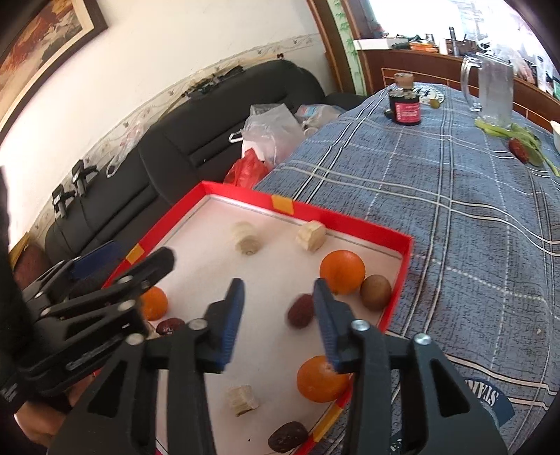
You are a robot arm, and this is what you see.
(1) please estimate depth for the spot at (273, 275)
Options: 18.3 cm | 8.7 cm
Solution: 18.3 cm
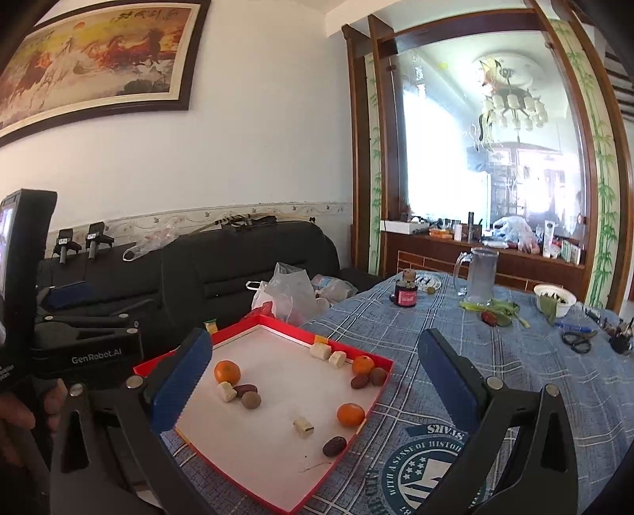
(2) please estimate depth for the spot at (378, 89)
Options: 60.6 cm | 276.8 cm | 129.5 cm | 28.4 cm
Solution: 129.5 cm
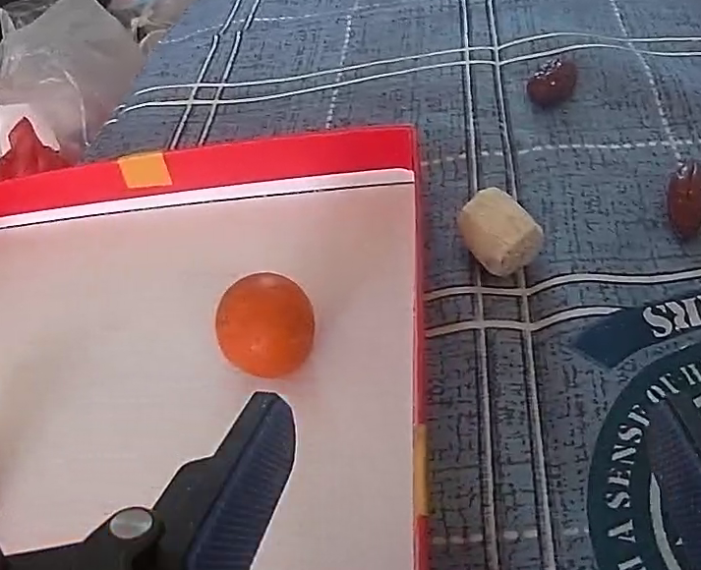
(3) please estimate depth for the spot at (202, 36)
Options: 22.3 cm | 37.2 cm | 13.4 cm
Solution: 37.2 cm
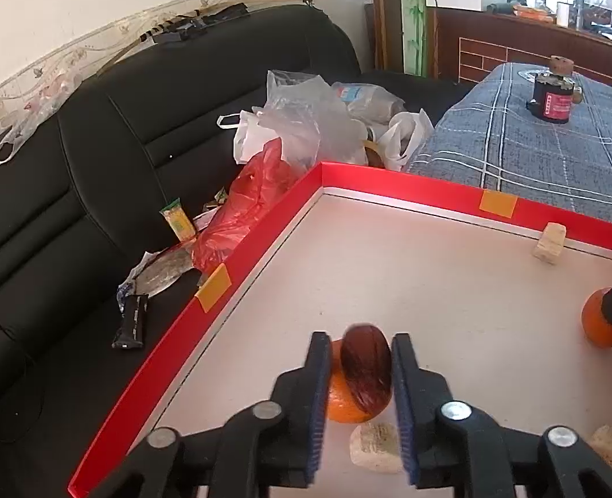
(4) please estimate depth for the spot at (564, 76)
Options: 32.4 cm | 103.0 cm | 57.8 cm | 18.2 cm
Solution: 32.4 cm
